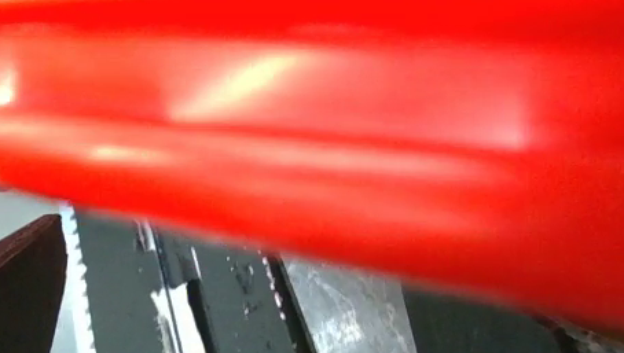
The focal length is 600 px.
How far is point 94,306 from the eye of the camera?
331 mm

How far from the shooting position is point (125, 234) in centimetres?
34.1

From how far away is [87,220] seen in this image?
1.176ft

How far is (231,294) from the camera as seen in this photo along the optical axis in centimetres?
29.8

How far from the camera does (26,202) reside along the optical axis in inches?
15.54

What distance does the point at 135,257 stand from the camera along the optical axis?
331 millimetres

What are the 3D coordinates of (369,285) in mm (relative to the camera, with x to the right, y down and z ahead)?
(24, 48, 273)

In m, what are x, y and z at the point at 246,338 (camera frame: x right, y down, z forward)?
(-0.032, 0.078, 0.286)

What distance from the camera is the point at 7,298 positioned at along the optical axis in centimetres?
10.3

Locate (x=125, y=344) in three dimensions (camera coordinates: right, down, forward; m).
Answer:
(-0.101, 0.091, 0.313)

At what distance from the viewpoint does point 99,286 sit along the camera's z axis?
1.098ft

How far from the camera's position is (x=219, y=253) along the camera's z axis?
12.22 inches
